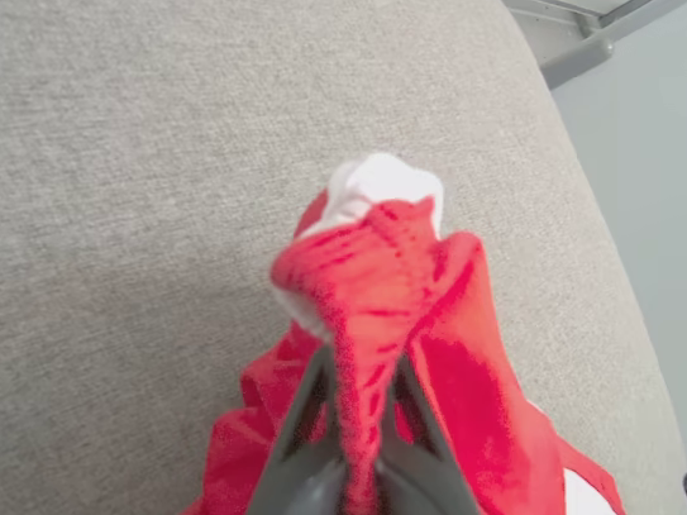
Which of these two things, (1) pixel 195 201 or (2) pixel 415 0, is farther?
(2) pixel 415 0

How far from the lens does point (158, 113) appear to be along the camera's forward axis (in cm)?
20.0

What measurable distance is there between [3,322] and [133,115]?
7.6cm

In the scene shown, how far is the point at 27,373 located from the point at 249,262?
77 mm

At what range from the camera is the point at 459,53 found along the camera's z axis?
1.239 ft

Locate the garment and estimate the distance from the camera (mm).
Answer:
(476,404), 118 mm

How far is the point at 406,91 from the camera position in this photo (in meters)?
0.31

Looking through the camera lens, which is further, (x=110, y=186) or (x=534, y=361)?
(x=534, y=361)

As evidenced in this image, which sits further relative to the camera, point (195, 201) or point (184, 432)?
point (195, 201)

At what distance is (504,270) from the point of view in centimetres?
31.9

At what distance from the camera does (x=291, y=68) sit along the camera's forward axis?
0.841ft

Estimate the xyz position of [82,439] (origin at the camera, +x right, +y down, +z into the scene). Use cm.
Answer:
(-6.2, 4.4, 15.0)

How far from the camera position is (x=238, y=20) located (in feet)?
0.80

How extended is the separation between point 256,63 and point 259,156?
0.04 meters

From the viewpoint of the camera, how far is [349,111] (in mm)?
273

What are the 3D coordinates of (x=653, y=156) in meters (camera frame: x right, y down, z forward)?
(0.569, -0.185, 1.120)

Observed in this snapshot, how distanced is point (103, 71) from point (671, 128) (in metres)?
1.14

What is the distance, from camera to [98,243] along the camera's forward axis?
17.1 cm
